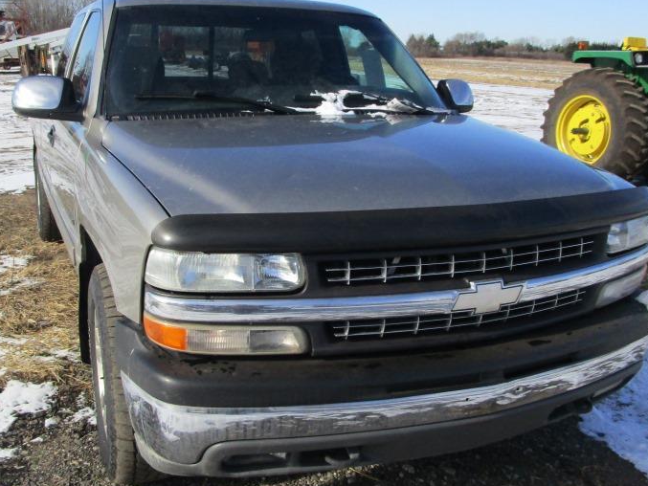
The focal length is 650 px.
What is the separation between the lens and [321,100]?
3057mm

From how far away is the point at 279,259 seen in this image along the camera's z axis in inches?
68.8

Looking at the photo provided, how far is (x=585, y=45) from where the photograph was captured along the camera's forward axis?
8701 mm

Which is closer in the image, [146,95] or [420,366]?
[420,366]

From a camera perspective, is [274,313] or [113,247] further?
[113,247]

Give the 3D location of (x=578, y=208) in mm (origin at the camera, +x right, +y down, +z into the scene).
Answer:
(803, -111, 2114)

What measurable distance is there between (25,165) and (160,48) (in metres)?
6.55

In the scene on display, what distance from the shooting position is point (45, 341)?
3.48 m

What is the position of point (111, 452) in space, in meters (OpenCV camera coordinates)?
(-0.74, 0.73, 2.25)

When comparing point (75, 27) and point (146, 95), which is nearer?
point (146, 95)

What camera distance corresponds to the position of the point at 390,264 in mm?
1842

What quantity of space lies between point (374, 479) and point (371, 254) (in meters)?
1.13

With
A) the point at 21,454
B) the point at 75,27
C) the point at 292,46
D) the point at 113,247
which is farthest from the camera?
the point at 75,27

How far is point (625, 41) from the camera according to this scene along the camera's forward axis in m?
8.19

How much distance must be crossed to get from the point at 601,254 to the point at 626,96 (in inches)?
228

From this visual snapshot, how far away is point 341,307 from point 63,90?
1833 millimetres

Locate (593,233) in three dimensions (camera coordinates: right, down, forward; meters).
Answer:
(0.89, -0.03, 2.21)

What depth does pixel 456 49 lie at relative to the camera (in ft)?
228

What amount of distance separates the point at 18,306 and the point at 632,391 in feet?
11.3

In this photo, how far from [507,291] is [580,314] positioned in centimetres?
45

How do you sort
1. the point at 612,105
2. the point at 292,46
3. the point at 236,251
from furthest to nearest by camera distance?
the point at 612,105 > the point at 292,46 > the point at 236,251

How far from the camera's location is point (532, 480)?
257 centimetres

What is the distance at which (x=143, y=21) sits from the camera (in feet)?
9.85
